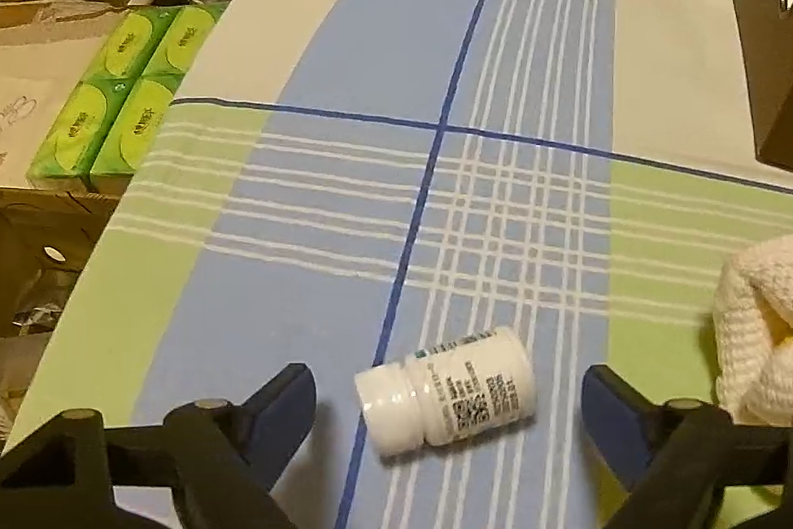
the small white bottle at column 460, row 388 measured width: 26 millimeters
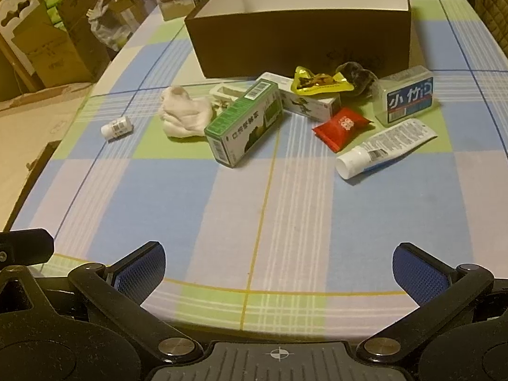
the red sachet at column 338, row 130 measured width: 36 millimeters
